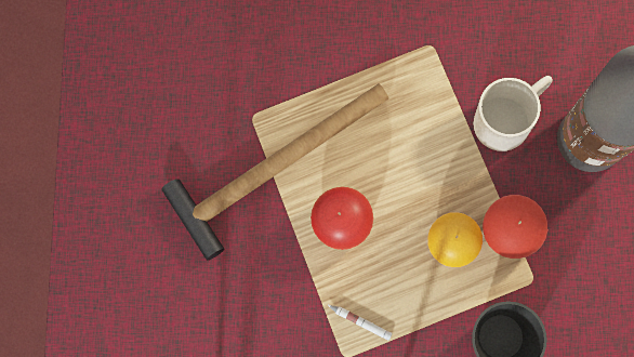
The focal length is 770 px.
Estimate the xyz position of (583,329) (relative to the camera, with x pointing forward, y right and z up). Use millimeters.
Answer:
(942, 333, -189)

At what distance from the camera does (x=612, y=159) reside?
0.90m

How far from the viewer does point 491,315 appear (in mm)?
937

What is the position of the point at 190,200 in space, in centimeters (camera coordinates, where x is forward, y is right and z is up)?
(100.8, -16.1, -2.9)

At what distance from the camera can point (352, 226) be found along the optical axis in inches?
36.59

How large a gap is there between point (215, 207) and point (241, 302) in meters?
0.13

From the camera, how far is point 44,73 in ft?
6.70

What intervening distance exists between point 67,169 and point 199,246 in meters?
0.22

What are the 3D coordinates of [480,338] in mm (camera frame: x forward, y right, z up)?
(951, 205, -200)

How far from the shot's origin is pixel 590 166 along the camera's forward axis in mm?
944

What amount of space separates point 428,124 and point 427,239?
0.16m

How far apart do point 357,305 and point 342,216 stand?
12.8 centimetres

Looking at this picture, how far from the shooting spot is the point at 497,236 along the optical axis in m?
0.91

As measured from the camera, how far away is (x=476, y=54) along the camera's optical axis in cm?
102.0

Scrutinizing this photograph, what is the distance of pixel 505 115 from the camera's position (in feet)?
3.27

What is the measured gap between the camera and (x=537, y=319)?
0.87 meters
